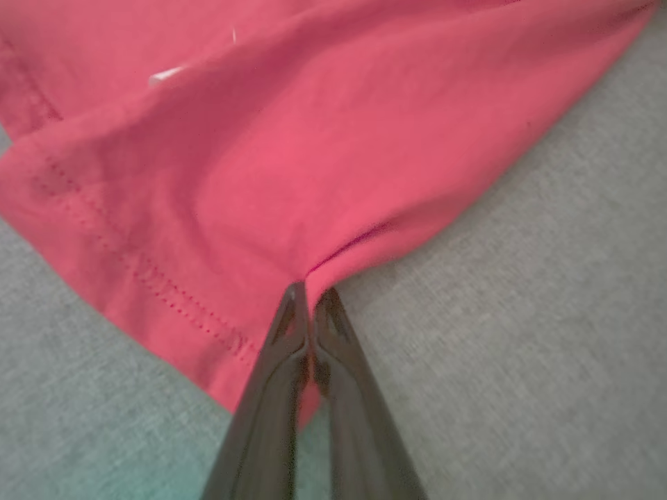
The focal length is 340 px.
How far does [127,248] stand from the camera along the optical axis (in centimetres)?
9.5

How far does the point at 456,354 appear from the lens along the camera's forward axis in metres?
0.099

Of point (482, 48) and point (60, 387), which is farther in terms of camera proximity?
point (482, 48)

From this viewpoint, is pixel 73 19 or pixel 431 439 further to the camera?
pixel 73 19

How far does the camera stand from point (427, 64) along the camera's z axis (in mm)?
131

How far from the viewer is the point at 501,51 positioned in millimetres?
137

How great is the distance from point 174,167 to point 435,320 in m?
0.094

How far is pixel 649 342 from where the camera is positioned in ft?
0.367

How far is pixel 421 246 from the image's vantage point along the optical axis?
11.1 centimetres

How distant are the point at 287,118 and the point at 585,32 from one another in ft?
0.442

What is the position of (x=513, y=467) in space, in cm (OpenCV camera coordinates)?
(4.9, 6.0, 9.1)

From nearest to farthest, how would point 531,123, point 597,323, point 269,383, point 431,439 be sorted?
point 269,383
point 431,439
point 597,323
point 531,123

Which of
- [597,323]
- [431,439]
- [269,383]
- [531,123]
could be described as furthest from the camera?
[531,123]

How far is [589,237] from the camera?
0.121 meters

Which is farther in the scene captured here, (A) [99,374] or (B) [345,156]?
(B) [345,156]

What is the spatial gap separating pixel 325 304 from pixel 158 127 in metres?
0.077

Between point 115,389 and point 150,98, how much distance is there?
0.087m

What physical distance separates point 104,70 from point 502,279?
6.14 inches

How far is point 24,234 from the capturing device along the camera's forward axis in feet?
0.306

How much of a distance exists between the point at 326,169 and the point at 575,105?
0.111m

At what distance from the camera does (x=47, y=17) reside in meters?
0.120

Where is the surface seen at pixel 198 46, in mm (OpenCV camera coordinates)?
(-51, -77, 126)

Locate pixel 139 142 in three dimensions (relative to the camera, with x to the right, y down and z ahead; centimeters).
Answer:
(-6.1, -3.4, 10.3)
